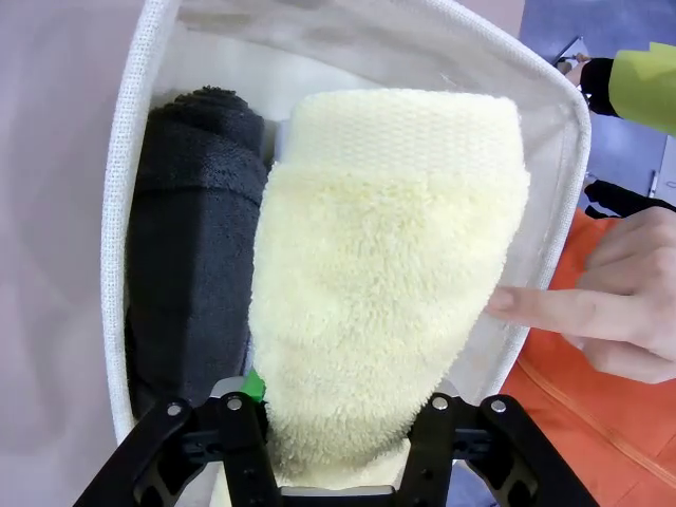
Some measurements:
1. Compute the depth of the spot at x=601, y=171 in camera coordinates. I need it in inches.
The camera is 62.8 in from the spot at x=601, y=171.
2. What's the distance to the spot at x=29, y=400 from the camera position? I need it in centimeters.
23.5 cm or so.
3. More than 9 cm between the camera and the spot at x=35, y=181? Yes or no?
Yes.
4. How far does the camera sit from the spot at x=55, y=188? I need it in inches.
Maybe 7.9 in.
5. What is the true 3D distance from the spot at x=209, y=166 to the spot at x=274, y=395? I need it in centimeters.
Around 11.2 cm, point to point.
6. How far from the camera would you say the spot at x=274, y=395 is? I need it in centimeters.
Roughly 10.3 cm from the viewpoint.
